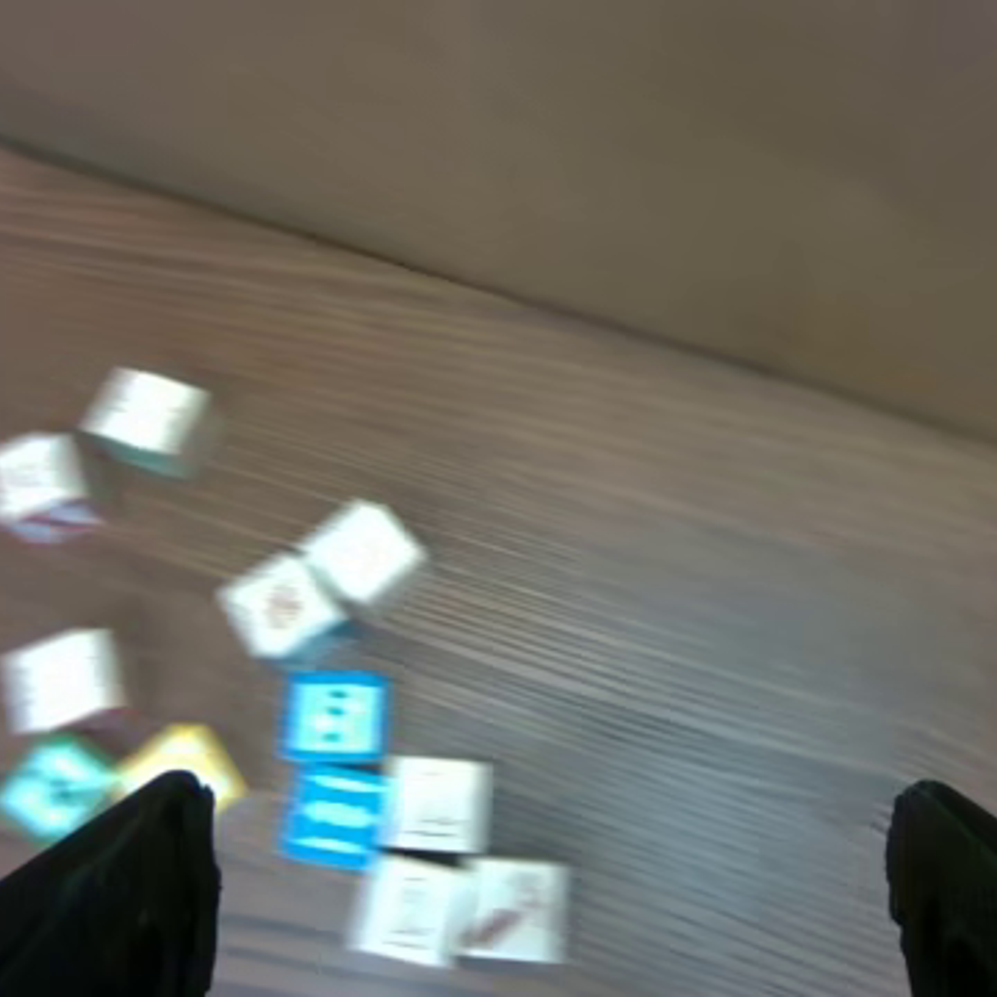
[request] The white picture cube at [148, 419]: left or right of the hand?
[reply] Left, as far as I can tell.
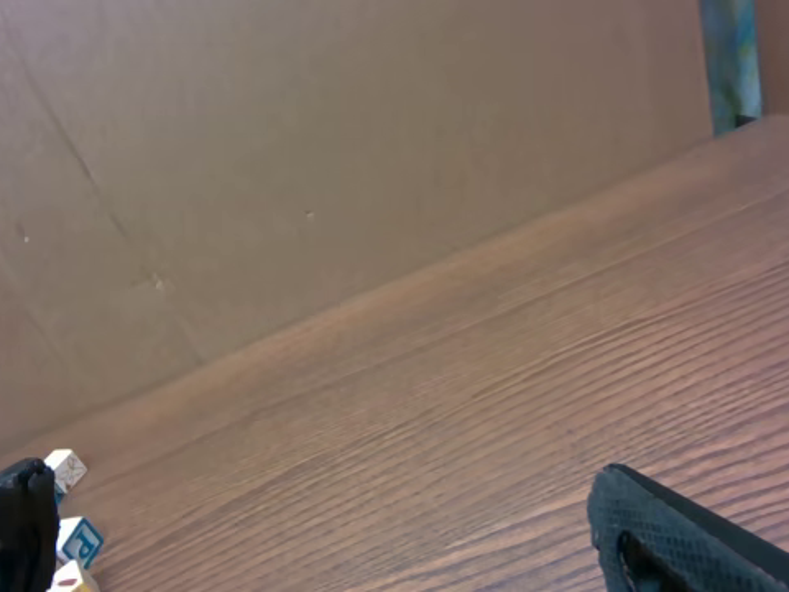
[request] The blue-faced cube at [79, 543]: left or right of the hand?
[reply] Left, as far as I can tell.
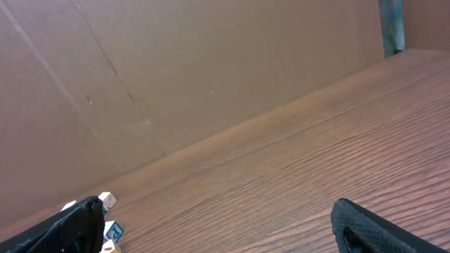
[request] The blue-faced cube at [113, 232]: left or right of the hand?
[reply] Left, as far as I can tell.
